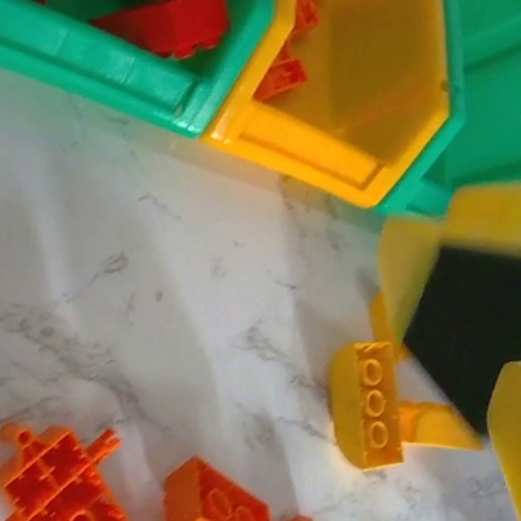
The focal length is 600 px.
Q1. Check whether the yellow brick at (368, 406) lies right of the TCP. Return a boolean.
A1. true

Q2. Check whether the orange bricks at (216, 512) lies right of the TCP. Return a boolean.
A2. true

